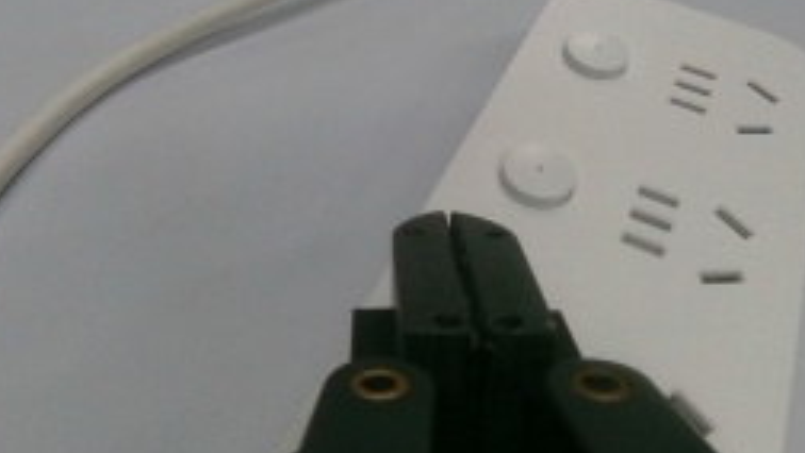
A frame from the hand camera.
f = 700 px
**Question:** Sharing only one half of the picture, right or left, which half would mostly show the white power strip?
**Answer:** Right.

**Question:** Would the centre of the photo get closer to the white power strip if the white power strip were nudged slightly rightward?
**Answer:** No.

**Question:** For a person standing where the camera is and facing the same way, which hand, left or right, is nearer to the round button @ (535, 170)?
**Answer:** Right.

